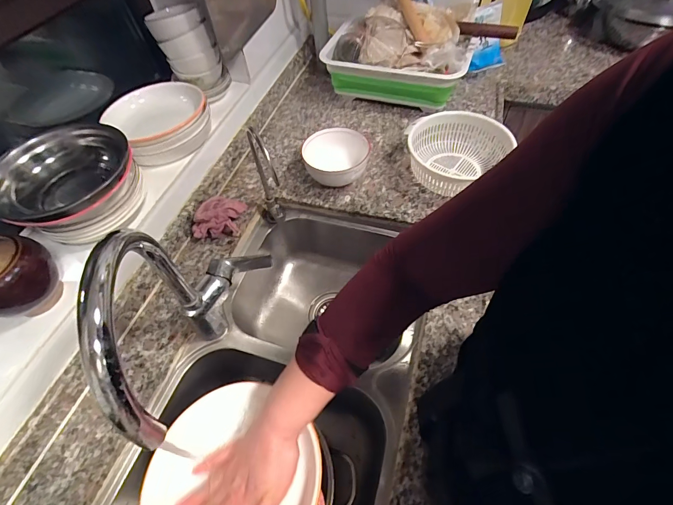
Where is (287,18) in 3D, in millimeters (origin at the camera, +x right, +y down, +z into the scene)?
(-141, -675, 966)

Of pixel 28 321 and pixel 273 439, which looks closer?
pixel 273 439

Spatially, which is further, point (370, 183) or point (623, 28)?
point (623, 28)

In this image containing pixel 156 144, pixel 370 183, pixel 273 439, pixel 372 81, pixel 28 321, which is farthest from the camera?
pixel 372 81

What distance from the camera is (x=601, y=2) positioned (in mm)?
1059

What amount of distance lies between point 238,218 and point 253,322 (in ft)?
0.745

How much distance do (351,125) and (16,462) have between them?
0.888 m

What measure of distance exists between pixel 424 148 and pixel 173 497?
76.6 cm

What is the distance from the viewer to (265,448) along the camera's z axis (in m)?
0.352

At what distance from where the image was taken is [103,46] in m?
0.762

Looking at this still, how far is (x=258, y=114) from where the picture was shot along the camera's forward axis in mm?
851

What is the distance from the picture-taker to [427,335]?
1.775 feet

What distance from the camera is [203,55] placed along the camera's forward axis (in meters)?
0.699

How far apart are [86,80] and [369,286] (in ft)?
2.780

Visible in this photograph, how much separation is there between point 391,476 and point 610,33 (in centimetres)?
134.5

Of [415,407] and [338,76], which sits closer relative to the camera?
[415,407]

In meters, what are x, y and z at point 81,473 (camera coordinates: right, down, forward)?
(-0.350, 0.302, 0.459)

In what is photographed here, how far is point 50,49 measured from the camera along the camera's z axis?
3.352ft

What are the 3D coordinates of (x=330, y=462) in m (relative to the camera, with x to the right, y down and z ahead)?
(-0.009, 0.324, 0.518)

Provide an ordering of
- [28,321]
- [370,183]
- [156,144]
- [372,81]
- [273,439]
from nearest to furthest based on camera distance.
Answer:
1. [273,439]
2. [28,321]
3. [156,144]
4. [370,183]
5. [372,81]

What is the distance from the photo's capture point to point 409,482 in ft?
1.411

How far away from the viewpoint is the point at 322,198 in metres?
0.729

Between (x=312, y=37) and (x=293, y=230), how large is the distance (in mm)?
671
